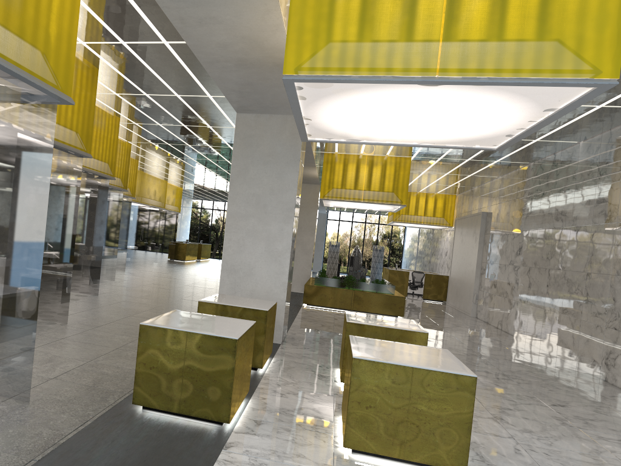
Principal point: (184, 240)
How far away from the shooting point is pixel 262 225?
40.3 feet

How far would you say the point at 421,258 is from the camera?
3770 centimetres

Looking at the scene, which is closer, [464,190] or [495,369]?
[495,369]

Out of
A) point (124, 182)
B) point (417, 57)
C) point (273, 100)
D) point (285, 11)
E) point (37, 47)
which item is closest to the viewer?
point (417, 57)

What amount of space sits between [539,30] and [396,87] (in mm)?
1319

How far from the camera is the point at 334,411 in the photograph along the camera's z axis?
754 centimetres

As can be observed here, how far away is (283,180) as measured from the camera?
39.9ft

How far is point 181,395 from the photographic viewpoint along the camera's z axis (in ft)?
21.3

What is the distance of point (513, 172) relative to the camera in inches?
762

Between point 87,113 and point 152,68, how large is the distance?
1.76 m

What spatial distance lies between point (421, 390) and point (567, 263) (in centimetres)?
1151

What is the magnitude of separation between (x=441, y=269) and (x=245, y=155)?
22.7 m

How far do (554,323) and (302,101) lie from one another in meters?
12.7

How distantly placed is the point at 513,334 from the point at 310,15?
1658cm

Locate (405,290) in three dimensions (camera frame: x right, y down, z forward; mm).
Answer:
(12164, 2727, 28554)

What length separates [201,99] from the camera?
13.6 meters

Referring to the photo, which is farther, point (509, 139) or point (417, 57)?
point (509, 139)

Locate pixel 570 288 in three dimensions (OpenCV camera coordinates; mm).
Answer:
(10267, 1266, 13765)

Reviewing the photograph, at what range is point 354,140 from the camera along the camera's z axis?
27.8 ft

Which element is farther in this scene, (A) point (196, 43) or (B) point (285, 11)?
(A) point (196, 43)

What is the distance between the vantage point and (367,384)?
5.87m

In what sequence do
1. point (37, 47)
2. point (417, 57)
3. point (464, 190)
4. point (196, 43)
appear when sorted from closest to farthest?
point (417, 57) < point (37, 47) < point (196, 43) < point (464, 190)

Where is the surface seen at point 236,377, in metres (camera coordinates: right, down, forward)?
(0.64, 1.71, 6.47)
